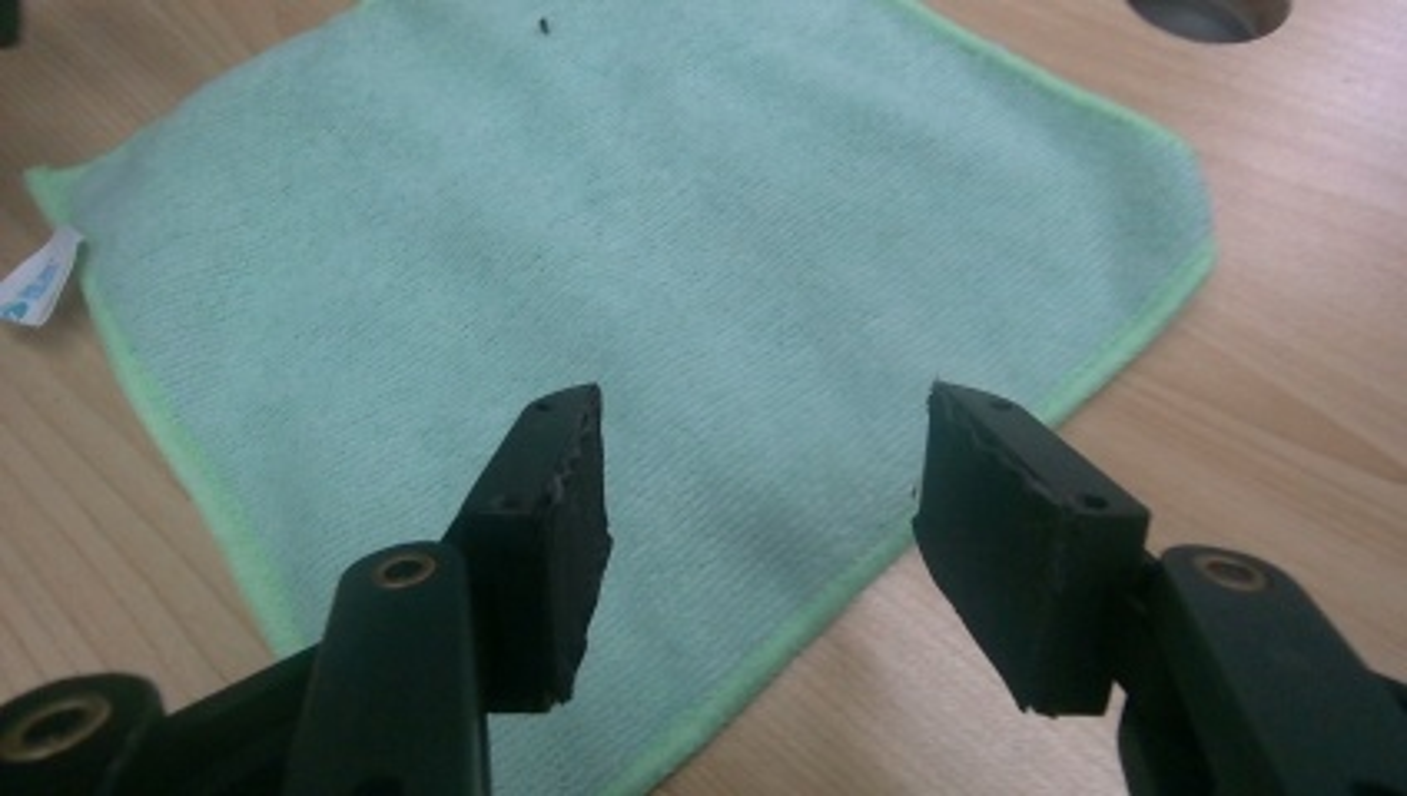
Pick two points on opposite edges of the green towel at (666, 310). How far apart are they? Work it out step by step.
Physical size ≈ 25.7 cm
Endpoints: (223, 543), (1078, 94)
Size in the image = sqrt((1078 - 223)^2 + (543 - 94)^2) = 966 px
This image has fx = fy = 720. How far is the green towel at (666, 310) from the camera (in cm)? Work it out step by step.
Distance from the camera = focal length * physical size / size in the image = 720 * 25.7 / 966 = 19.2 cm
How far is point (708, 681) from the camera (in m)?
0.147
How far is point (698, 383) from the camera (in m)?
0.176
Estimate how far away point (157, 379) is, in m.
0.185
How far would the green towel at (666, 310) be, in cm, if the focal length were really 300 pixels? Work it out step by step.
Distance from the camera = focal length * physical size / size in the image = 300 * 25.7 / 966 = 8.0 cm
